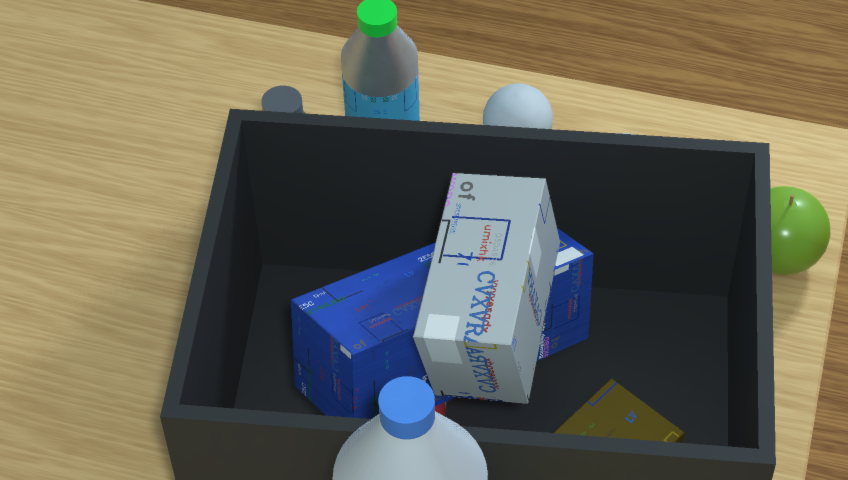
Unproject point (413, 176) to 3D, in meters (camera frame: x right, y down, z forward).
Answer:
(-0.008, -0.046, 1.316)

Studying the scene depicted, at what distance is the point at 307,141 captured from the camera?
1297mm

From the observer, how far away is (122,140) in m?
1.504

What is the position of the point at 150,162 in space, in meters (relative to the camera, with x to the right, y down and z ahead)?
(-0.224, -0.063, 1.488)

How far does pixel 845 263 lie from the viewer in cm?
224.6

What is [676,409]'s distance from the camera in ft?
4.355

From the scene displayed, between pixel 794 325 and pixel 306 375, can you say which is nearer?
pixel 306 375

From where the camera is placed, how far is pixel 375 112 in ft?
4.645

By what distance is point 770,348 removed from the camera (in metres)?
1.157

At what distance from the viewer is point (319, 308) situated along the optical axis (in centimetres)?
119.8

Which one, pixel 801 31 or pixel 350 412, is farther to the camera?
pixel 801 31

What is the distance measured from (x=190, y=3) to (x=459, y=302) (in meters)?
1.491

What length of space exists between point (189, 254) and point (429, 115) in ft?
0.778

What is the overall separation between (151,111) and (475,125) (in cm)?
36.1

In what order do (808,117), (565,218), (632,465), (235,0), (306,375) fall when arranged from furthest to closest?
(235,0) > (808,117) > (565,218) > (306,375) > (632,465)

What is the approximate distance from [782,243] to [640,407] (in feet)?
0.577

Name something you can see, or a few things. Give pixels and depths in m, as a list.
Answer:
- bottle [380, 66]: 1.384 m

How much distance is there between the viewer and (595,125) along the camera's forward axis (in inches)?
59.22
